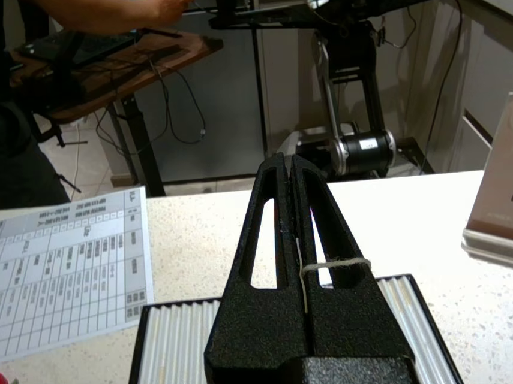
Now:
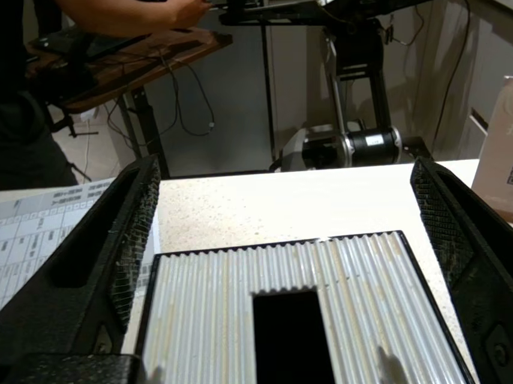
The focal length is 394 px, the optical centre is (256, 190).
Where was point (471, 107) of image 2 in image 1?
[464, 108]
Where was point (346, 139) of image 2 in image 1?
[340, 143]
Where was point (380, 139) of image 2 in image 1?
[374, 143]
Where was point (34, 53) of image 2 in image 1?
[19, 60]
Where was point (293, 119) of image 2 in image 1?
[285, 122]
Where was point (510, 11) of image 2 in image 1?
[502, 13]
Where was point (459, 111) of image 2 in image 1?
[452, 112]
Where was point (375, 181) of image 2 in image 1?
[374, 196]
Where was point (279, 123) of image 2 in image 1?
[271, 126]
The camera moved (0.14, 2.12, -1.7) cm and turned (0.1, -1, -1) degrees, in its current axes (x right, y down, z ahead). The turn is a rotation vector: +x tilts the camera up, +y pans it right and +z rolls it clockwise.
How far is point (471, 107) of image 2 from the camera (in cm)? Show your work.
Match in image 1: (464, 108)
Lens distortion: small
Corrected for the turn = (464, 108) rotated by (-0.1, 1, 1) degrees = (474, 112)
Disparity in y = 112 - 107 = 5 px, too small to triangulate
Depth: about 133.3 cm
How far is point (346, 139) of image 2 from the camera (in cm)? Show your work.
Match in image 1: (340, 143)
Lens distortion: small
Corrected for the turn = (340, 143) rotated by (-0.1, 1, 1) degrees = (348, 145)
Disparity in y = 145 - 139 = 6 px, too small to triangulate
Depth: about 120.7 cm
